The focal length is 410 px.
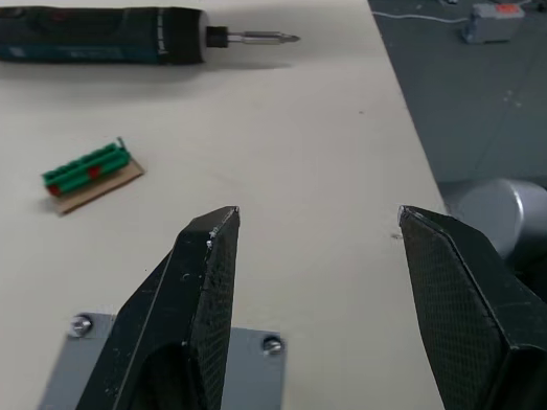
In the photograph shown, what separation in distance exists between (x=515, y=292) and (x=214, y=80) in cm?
27.0

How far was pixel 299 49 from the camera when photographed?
31.6 cm

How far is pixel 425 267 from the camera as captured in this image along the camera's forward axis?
0.269 feet

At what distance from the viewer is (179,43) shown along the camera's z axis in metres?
0.279

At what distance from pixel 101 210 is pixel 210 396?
195mm

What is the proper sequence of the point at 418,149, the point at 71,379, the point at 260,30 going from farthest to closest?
the point at 260,30, the point at 418,149, the point at 71,379

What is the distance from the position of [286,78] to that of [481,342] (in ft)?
0.866

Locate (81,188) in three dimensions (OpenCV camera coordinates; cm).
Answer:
(-11.1, -0.9, 23.6)

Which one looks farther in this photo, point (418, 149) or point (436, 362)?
point (418, 149)

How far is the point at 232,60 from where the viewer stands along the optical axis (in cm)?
30.9

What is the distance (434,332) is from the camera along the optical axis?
0.253 feet

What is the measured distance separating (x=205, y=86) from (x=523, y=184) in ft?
0.872

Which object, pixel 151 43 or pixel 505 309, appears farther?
pixel 151 43

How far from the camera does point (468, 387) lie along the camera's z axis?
64mm

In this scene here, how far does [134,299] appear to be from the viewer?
0.065m

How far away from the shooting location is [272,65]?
1.000 feet

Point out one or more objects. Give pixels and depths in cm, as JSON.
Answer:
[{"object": "lid", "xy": [254, 388], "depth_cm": 13.5}]

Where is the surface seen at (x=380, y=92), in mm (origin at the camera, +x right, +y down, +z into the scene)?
(77, -81, 291)
